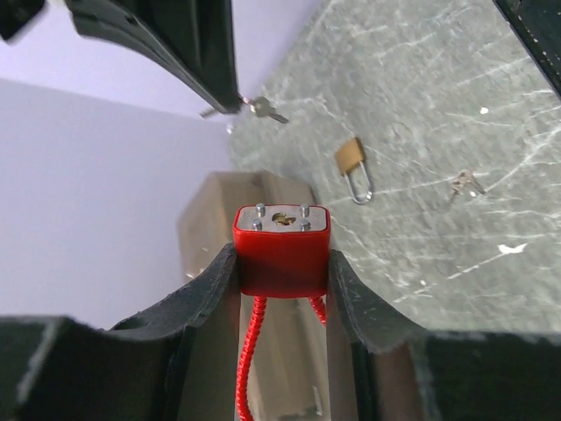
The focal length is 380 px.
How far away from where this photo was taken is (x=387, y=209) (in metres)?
0.589

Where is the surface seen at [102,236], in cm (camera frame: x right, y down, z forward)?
(-36.0, 5.3, 79.3)

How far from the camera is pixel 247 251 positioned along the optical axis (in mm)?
130

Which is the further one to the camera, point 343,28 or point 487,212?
point 343,28

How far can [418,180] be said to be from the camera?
543 mm

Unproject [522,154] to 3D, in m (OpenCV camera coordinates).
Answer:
(0.283, -0.065, 0.422)

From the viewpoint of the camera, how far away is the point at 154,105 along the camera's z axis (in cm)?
99.7

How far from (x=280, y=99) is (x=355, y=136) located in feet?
0.907

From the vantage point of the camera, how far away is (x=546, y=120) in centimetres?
40.3

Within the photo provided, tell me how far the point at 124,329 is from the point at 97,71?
0.945 meters

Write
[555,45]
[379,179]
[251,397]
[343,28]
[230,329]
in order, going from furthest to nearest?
[343,28], [379,179], [251,397], [555,45], [230,329]

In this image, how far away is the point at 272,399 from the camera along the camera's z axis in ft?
1.669

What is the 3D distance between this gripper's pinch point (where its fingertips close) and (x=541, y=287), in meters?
0.384

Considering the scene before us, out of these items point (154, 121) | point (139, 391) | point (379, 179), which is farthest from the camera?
point (154, 121)

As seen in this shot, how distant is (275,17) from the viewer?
0.831m

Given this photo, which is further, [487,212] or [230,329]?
[487,212]

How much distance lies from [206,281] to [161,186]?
85.7 centimetres

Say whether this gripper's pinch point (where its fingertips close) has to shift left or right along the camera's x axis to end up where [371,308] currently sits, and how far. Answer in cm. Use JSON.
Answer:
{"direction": "right", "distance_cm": 1.7}

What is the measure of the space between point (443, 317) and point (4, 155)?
845 millimetres

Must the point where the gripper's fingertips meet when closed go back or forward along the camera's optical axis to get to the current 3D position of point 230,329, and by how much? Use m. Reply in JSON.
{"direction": "back", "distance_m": 0.048}

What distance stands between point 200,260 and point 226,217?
9.7 cm

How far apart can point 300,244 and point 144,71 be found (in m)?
0.901

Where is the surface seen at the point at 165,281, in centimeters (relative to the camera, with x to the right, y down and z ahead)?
(-24.2, 14.9, 81.6)

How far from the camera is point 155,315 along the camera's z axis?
0.272 ft

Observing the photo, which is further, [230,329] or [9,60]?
[9,60]

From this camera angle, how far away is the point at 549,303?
39.0cm

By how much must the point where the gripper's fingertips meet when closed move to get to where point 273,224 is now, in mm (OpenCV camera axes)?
(-6, -13, -20)
